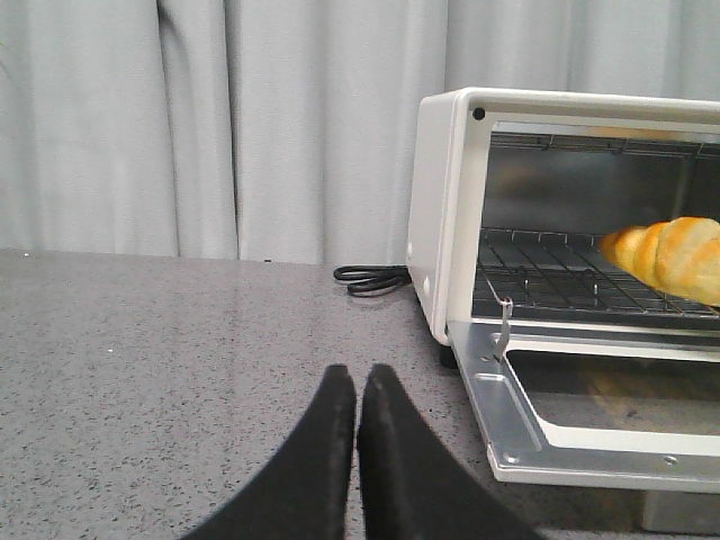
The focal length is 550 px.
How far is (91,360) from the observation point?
401 mm

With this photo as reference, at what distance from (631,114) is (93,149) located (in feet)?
1.884

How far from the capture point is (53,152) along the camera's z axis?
666 mm

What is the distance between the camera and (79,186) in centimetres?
67.1

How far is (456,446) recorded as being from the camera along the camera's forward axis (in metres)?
0.323

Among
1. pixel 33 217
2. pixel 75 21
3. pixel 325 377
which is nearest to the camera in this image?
pixel 325 377

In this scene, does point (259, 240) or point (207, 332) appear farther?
point (259, 240)

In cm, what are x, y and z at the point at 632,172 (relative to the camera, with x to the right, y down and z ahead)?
(28.0, -7.7, 57.6)

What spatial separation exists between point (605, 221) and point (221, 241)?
440 millimetres

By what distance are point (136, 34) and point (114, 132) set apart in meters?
0.113

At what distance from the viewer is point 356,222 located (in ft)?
2.271

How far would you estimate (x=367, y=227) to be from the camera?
69.3cm

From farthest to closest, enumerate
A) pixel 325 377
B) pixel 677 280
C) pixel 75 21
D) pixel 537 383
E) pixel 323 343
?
pixel 75 21, pixel 323 343, pixel 537 383, pixel 677 280, pixel 325 377

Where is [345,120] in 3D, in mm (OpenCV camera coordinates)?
(-18, -151, 662)

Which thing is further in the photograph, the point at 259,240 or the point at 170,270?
the point at 259,240

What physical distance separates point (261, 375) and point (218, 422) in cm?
6.3

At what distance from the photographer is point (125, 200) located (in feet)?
2.182

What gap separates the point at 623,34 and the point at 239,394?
573 millimetres

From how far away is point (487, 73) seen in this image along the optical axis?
0.653m

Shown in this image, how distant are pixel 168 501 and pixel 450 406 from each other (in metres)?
0.181

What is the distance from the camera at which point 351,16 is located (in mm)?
634

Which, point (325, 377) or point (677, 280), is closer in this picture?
point (325, 377)

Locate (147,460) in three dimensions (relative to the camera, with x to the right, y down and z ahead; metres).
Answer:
(-0.112, 0.113, 0.295)
